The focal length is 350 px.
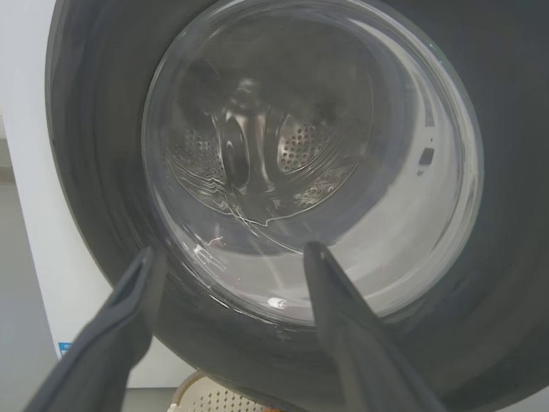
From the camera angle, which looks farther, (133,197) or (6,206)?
(6,206)

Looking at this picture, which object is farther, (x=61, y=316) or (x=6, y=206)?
(x=6, y=206)

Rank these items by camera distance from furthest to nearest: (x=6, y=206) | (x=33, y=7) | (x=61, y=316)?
(x=6, y=206) > (x=61, y=316) > (x=33, y=7)

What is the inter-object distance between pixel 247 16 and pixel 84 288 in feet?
1.298

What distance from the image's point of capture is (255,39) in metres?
0.368

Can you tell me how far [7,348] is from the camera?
24.57 inches

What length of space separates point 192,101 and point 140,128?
0.069 metres

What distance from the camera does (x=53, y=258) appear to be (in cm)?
43.0

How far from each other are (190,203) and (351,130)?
8.83 inches

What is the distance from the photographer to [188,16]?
32.1 cm

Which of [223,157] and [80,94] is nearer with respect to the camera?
[80,94]

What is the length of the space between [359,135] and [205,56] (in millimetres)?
210

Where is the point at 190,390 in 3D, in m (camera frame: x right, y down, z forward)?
(-0.117, 0.256, 0.492)

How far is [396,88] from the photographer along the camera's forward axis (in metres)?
0.410

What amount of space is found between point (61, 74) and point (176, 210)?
203 mm

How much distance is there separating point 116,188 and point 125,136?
0.058 m

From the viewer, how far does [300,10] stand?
349 millimetres

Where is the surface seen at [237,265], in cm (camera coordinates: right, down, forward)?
(-5.1, 8.0, 48.0)

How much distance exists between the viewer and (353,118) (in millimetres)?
441

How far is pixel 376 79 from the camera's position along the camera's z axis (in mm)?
407

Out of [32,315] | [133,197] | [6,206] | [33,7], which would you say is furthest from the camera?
[6,206]

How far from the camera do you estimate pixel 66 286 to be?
457mm

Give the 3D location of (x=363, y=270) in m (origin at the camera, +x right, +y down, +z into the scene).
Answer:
(0.123, 0.090, 0.517)
